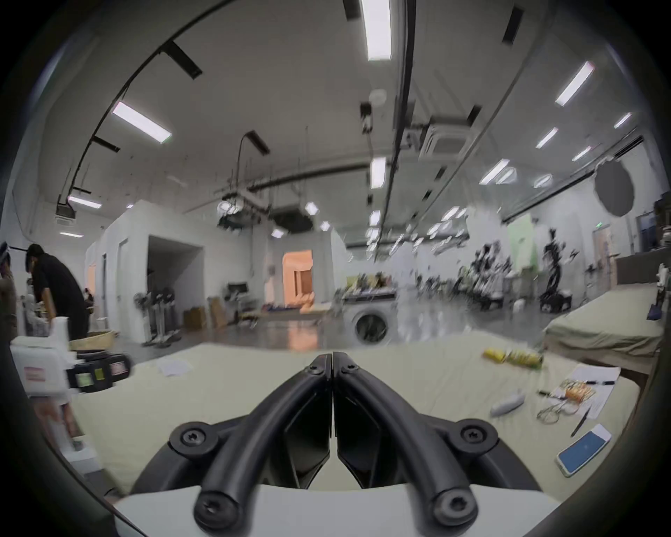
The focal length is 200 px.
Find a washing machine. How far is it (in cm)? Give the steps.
Pixel: (369, 312)
Endpoints: (343, 318), (396, 315)
Size in pixels = √((396 - 343)² + (318 - 315)²) = 53 px
Actual size ≈ 58.3 cm
Distance = focal length · actual size / size in pixels = 200 · 58.3 / 53 = 220.0 cm
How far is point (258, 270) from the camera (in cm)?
678.8
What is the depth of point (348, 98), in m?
3.714
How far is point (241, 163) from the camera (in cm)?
574.9
